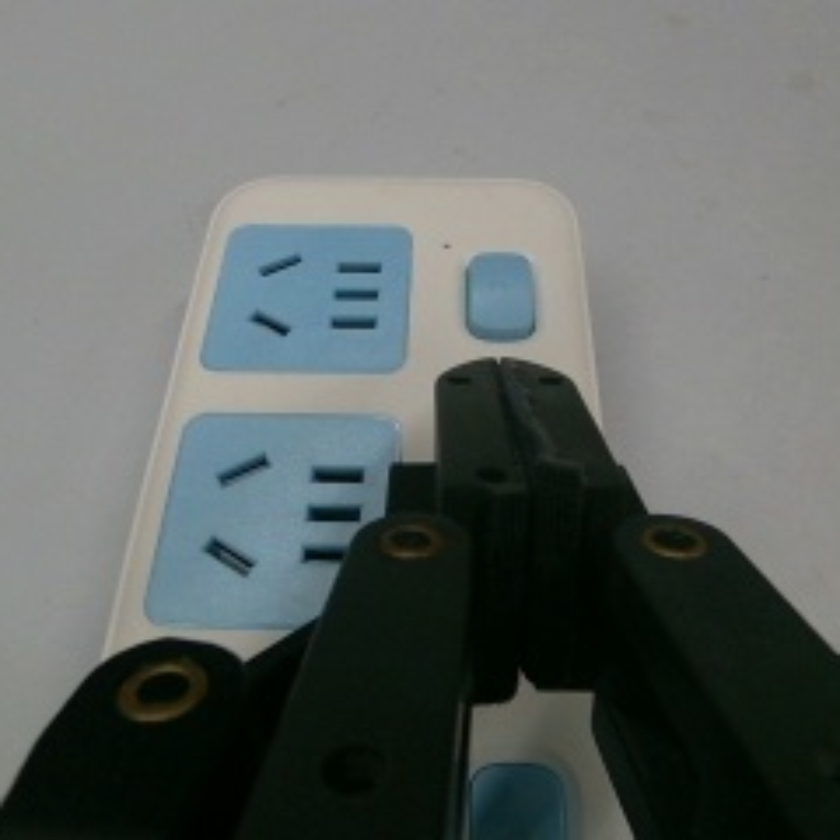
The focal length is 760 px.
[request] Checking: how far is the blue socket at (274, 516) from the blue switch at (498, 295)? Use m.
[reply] around 0.052 m
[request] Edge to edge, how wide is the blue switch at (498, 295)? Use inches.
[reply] around 0.4 in
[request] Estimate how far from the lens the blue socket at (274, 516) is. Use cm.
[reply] around 11.0 cm
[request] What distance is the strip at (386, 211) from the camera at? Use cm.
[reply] around 14.3 cm
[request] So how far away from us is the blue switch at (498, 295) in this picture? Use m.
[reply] around 0.129 m
